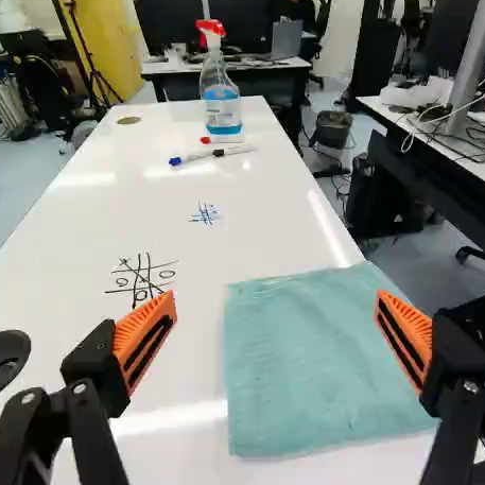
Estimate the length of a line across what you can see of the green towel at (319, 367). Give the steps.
Actual size ≈ 19.5 cm
Edges: (305, 273), (332, 446)
Apparent size = √((332 - 305)² + (446 - 273)²) = 175 px
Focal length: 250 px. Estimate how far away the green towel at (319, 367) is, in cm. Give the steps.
Depth = focal length · actual size / apparent size = 250 · 19.5 / 175 = 27.9 cm
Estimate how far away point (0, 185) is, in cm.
193.9
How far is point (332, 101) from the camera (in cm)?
331.7
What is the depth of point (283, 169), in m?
0.622
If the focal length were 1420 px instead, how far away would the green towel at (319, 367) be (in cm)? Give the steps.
Depth = focal length · actual size / apparent size = 1420 · 19.5 / 175 = 158.2 cm
